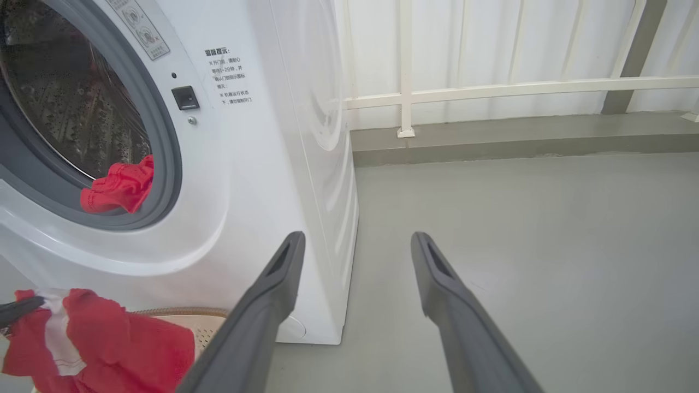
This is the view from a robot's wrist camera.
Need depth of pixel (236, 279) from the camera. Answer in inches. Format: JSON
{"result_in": 16.0}
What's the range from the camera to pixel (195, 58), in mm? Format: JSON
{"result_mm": 228}
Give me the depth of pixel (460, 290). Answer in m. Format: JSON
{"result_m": 0.078}
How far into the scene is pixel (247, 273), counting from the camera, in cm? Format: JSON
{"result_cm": 39.6}
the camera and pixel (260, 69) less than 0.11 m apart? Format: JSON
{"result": false}
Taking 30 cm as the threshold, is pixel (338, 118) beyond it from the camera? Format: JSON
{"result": true}
